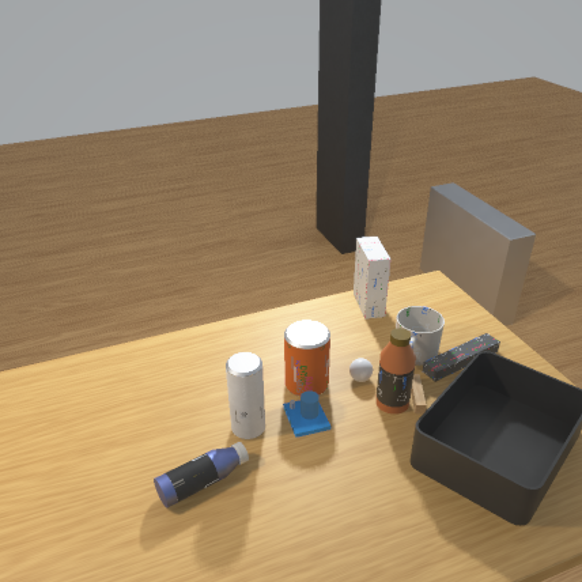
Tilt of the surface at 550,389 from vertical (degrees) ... 0
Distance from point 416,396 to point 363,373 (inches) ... 4
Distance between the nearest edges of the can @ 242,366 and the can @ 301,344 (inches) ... 3
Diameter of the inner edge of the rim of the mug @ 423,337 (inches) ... 3
